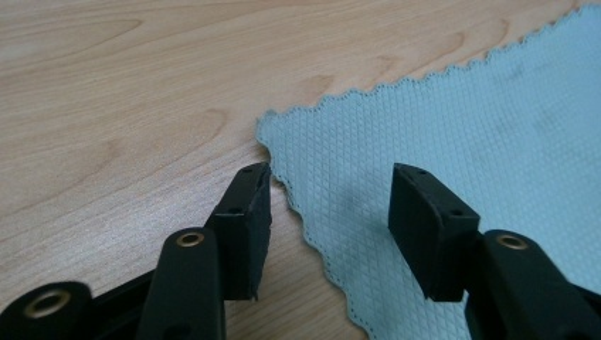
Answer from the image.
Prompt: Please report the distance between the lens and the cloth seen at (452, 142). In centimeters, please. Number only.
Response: 13.4

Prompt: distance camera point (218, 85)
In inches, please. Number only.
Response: 5.2

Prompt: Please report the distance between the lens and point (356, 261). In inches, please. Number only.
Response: 4.2

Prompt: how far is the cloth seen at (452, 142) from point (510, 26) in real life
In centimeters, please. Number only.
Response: 9.7

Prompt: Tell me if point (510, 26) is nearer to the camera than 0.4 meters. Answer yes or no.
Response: Yes

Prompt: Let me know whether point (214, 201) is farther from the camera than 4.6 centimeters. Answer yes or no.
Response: Yes

